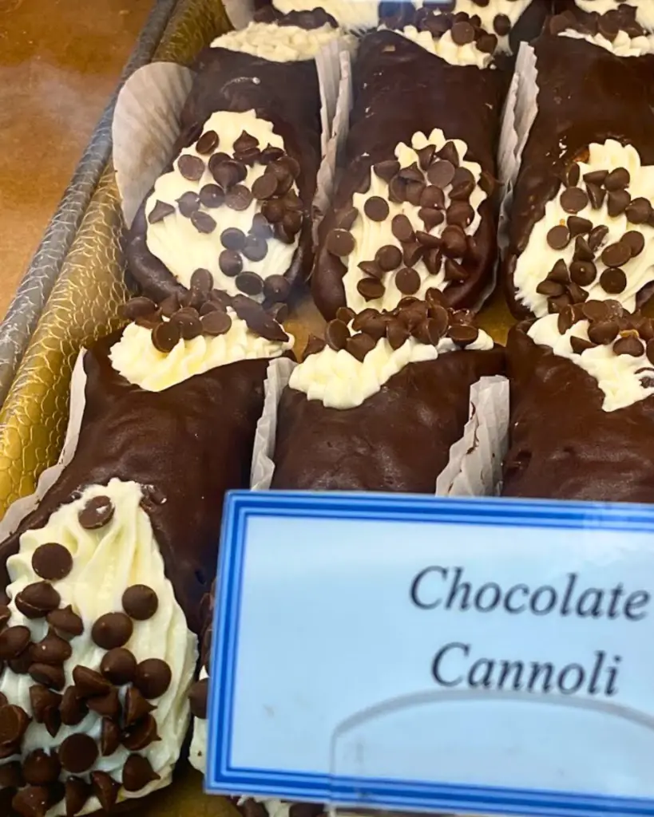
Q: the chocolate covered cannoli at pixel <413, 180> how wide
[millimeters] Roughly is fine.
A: around 39 mm
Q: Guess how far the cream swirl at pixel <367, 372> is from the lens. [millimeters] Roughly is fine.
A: around 348 mm
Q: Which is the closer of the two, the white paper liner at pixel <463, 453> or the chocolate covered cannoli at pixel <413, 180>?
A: the white paper liner
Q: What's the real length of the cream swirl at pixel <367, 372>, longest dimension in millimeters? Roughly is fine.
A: around 47 mm
